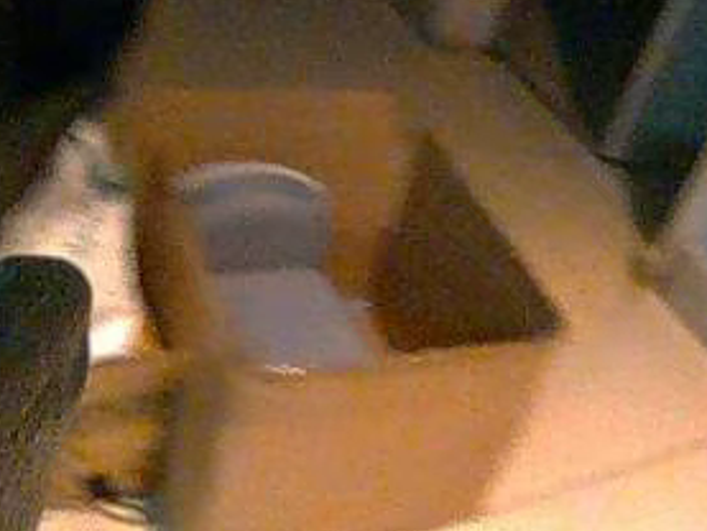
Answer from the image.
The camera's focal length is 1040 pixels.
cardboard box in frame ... Yes
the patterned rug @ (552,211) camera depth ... Patterned rug not found
